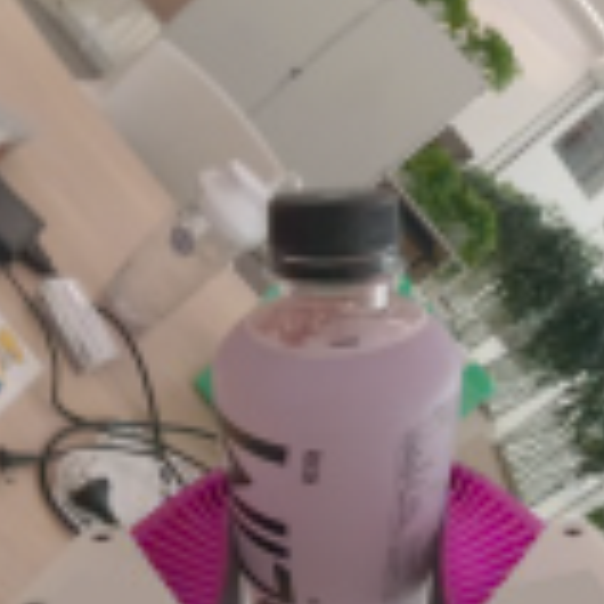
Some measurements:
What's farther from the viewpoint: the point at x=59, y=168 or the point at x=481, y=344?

The point at x=481, y=344.

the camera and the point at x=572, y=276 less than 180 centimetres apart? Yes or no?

No.

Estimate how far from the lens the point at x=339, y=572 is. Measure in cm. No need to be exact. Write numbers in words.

Ten centimetres.

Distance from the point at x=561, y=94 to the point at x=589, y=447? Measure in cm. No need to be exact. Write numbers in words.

Four hundred thirty-six centimetres.

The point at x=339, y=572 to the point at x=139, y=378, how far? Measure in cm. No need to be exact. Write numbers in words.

Forty-four centimetres.

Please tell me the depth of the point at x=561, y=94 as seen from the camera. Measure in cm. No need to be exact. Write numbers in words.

Four hundred ninety-three centimetres.

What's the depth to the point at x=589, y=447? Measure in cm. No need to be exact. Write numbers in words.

Two hundred forty-seven centimetres.

